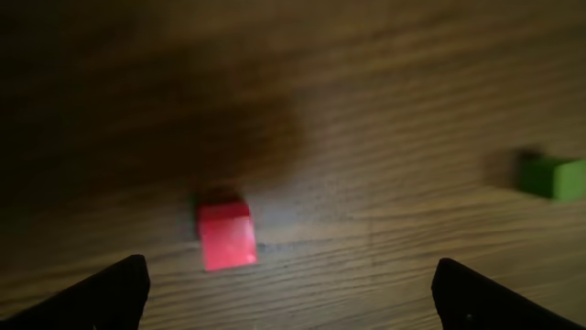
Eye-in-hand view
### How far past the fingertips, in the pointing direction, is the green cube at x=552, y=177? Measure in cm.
10.9 cm.

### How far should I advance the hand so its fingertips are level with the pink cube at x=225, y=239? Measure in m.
0.044 m.

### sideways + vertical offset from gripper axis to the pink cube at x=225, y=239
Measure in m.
0.032 m to the left / 0.024 m down.

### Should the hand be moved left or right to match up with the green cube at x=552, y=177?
Right.

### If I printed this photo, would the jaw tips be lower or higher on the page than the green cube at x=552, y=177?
Lower.

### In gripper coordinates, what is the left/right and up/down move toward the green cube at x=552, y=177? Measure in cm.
17.7 cm to the right / 2.1 cm down.

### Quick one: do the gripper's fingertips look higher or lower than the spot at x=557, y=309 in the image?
Higher.

